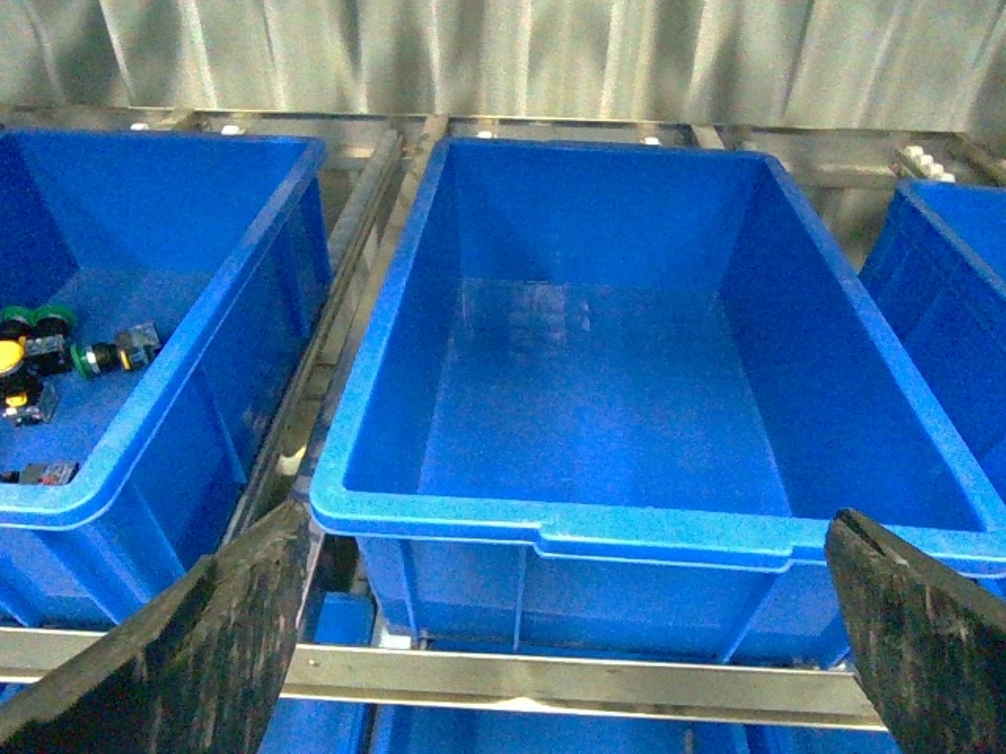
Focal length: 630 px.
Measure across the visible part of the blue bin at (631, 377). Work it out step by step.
True span ≈ 35.7 cm
Edge pixels: (348, 382), (949, 421)
Span in pixels = √((949 - 348)² + (421 - 382)²) = 602 px
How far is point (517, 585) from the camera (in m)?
0.373
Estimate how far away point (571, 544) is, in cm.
29.9
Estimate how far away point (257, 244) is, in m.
0.500
